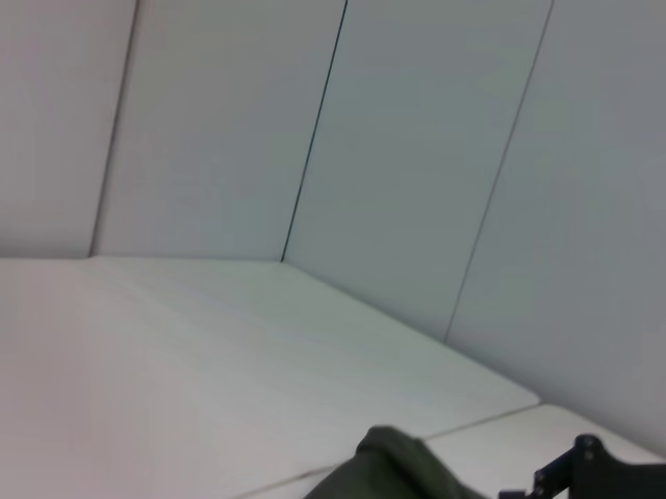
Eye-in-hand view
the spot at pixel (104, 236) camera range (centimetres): 100
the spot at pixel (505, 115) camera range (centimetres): 98
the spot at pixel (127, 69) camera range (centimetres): 94
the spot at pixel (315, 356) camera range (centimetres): 84
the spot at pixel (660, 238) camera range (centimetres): 84
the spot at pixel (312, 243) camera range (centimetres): 124
